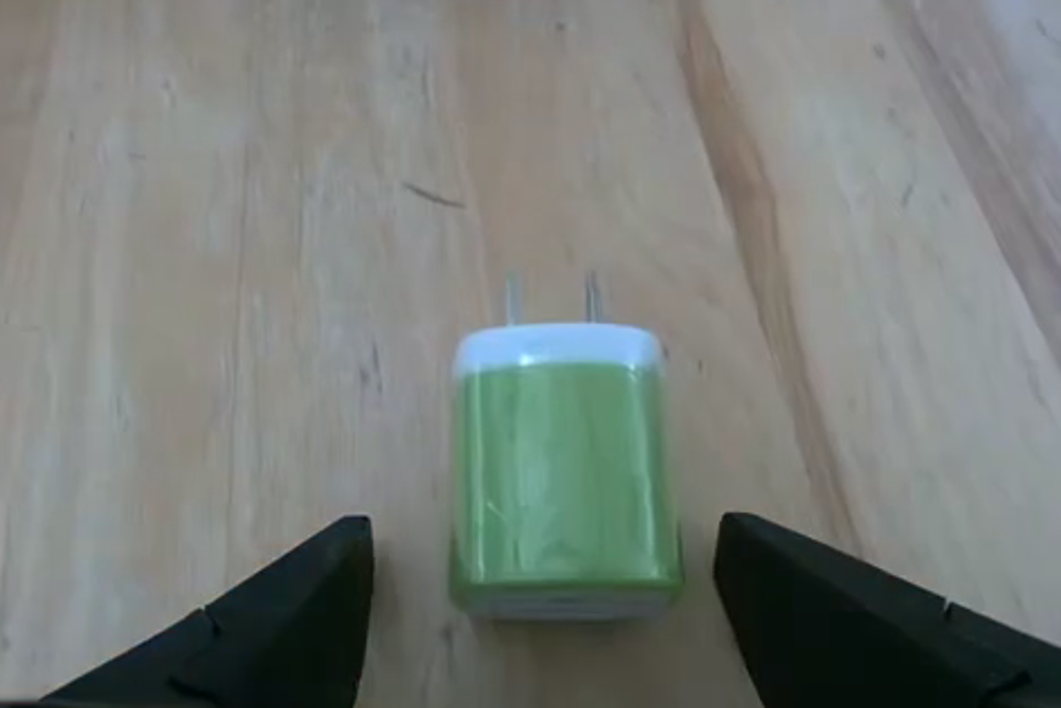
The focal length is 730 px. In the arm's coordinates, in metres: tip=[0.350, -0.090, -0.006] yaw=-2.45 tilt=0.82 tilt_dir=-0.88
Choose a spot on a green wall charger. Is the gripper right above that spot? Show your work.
Green wall charger: pixel (563, 468)
Going straight down, the gripper lands at: (543, 538)
Offset right in the image ≈ 0.000 m
Offset up in the image ≈ 0.000 m
Image right, in the arm's axes = (cos(yaw), sin(yaw)) = (cos(-2.45), sin(-2.45)) = (-0.770, -0.638)
Image up, in the arm's axes = (-sin(yaw), cos(yaw)) = (0.638, -0.770)
Move = offset right × image right + offset up × image up = 0.000 × (-0.770, -0.638) + 0.000 × (0.638, -0.770) = (0.000, 0.000) m
New position = tip + move = (0.350, -0.090) + (0.000, 0.000) = (0.350, -0.090) m
Length of the move = √(0.000² + 0.000²) = 0.000 m
Lined up (within 0.02 m)? 0.000 < 0.02, so yes
